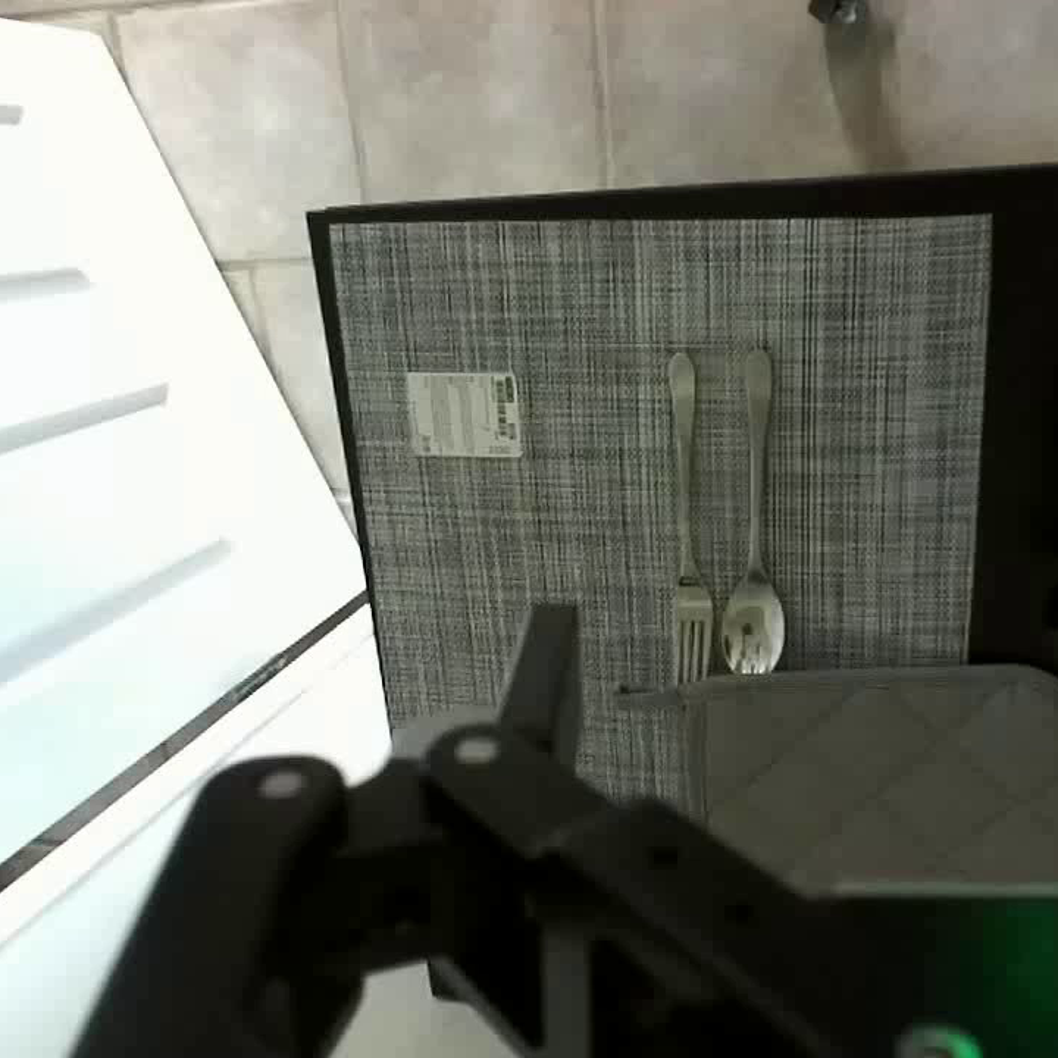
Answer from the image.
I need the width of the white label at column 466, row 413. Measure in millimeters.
63 mm
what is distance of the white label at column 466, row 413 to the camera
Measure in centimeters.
57.2 cm
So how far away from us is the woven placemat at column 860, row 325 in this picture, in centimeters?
51.1 cm
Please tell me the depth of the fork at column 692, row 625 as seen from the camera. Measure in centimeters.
57.7 cm
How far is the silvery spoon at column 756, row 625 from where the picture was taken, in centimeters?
56.3 cm
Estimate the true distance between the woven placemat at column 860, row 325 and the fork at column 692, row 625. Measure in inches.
7.1 in
